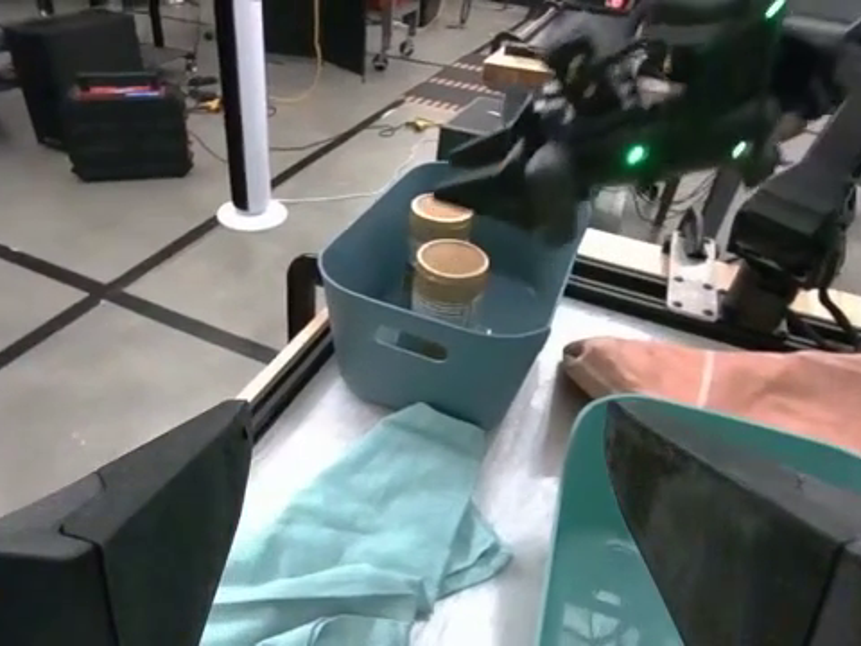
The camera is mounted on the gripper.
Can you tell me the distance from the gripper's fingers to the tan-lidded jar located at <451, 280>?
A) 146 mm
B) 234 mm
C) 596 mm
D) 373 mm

D)

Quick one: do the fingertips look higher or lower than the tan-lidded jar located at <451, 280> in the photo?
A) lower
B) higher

A)

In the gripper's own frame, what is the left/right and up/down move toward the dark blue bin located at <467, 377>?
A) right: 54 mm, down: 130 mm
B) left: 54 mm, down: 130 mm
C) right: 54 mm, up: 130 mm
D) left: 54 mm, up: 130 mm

A)

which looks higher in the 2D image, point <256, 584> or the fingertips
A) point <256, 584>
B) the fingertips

B)

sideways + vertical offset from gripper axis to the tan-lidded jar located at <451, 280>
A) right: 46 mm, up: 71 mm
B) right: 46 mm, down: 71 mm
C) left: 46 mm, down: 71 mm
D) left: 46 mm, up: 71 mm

B)

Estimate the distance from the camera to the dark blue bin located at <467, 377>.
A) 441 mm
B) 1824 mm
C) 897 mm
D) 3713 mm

A)

